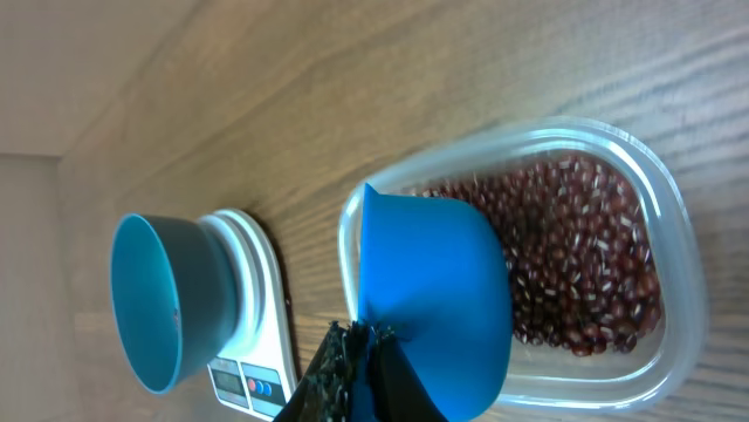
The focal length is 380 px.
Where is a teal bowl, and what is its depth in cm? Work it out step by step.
Pixel: (162, 238)
Endpoints: (164, 217), (184, 378)
Span in pixels = sqrt((184 - 164)^2 + (378 - 217)^2) = 162 px
Physical span ≈ 13.8 cm
Depth = focal length * physical span / span in pixels = 380 * 13.8 / 162 = 32.4 cm
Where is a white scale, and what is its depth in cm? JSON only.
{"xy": [253, 374], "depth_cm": 38.8}
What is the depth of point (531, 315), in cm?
19.5
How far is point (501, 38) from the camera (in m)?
0.230
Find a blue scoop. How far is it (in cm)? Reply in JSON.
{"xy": [433, 283], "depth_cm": 10.2}
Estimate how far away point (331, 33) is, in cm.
32.0
